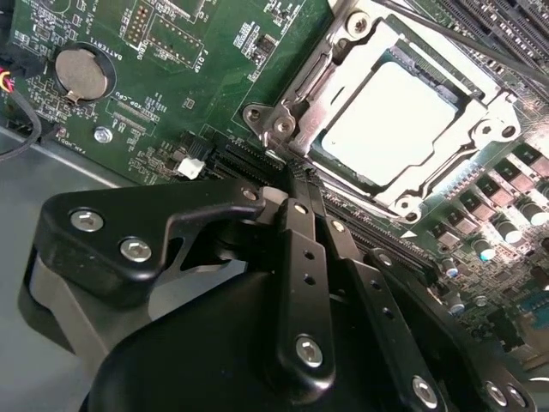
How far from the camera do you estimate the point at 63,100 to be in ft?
0.47

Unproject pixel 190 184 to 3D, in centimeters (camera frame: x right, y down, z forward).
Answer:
(-2.4, -0.6, 10.0)

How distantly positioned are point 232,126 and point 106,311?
0.10 m

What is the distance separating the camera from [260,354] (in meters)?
0.07

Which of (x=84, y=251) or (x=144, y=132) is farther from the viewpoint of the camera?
(x=144, y=132)

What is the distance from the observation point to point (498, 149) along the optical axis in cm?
15.0

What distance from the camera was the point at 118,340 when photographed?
0.06 meters

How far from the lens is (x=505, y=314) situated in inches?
8.14

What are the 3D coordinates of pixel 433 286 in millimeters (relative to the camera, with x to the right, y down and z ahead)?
(87, 44, 183)

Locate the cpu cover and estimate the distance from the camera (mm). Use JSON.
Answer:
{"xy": [331, 73], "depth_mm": 128}

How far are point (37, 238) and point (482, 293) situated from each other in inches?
8.85

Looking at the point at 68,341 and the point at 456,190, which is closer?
the point at 68,341

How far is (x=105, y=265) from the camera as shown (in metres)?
0.07

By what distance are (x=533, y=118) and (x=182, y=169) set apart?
14.8 cm

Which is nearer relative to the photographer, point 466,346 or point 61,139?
point 466,346

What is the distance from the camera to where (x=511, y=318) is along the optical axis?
8.10 inches

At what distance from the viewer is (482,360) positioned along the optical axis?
3.38 inches
